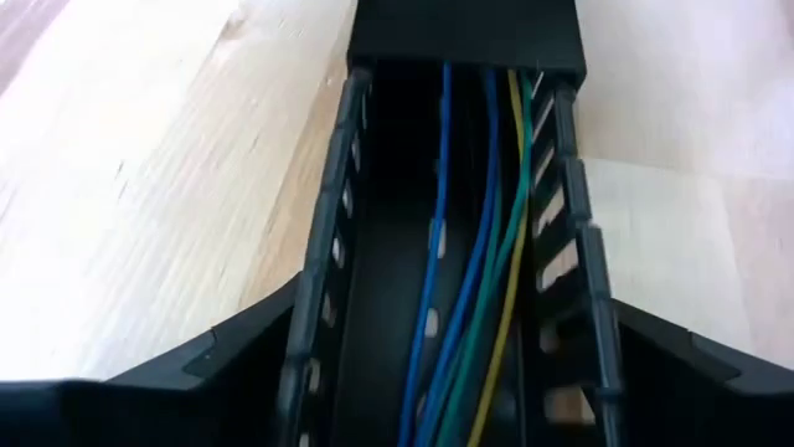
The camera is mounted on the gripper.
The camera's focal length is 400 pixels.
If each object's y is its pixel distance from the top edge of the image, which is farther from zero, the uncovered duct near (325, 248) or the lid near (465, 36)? The uncovered duct.
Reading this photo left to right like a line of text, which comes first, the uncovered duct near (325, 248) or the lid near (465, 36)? The uncovered duct.
